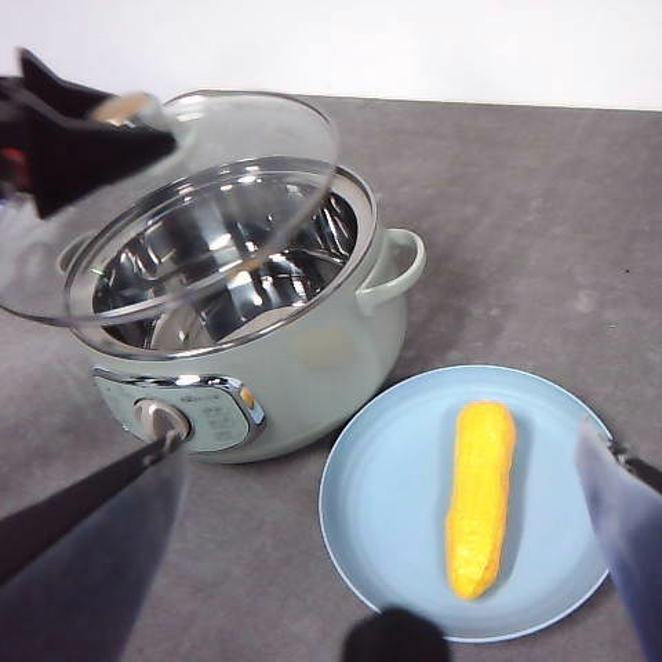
Would the yellow corn make it through a 2 in-wide passage? Reply YES or NO.
Answer: YES
What's the camera's distance to the light-blue plate?
Answer: The estimated depth of the light-blue plate from the camera is 17.1 in.
If I drew a straight line from the yellow corn seen at (483, 428) to the light-blue plate seen at (385, 486), how long would it be?
Answer: The 3D distance between the yellow corn seen at (483, 428) and the light-blue plate seen at (385, 486) comes to 3.2 in.
Where along the depth axis is the yellow corn, counting from the camera?
Answer: Judging by eye, the yellow corn is 16.2 in from the camera.
Need the yellow corn's length.
Answer: Along its longest axis, the yellow corn measures 5.0 in.
